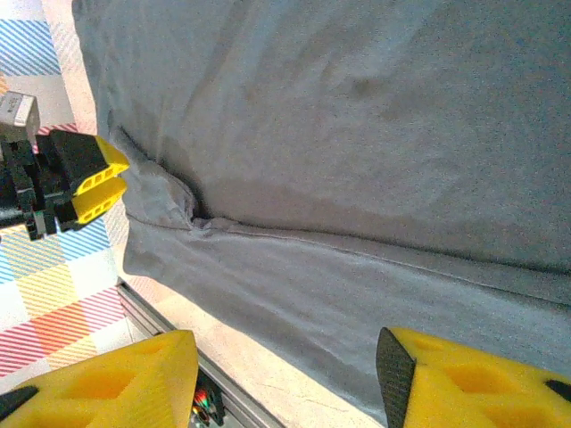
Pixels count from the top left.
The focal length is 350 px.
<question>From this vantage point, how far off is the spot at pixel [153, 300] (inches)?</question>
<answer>22.8 inches.</answer>
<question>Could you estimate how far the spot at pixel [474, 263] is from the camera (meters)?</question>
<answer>0.163 meters.</answer>
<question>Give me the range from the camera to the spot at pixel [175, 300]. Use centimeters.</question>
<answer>49.8 centimeters.</answer>
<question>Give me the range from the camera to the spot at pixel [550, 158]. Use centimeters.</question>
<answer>13.0 centimeters.</answer>
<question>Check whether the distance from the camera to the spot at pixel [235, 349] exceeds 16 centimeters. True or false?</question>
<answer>True.</answer>
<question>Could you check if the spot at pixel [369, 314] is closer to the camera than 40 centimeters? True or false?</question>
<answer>True.</answer>
